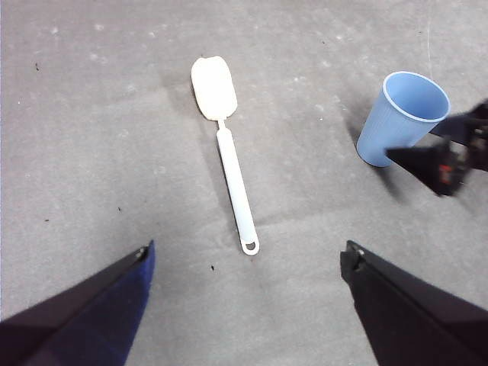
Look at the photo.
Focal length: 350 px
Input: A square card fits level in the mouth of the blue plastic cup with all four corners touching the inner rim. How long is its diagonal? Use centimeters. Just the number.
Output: 7.3
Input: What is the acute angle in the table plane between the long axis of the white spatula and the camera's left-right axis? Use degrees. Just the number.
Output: 72
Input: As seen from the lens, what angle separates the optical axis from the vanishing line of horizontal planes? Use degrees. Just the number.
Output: 56
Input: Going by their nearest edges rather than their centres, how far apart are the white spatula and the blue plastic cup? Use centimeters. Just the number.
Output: 15.7
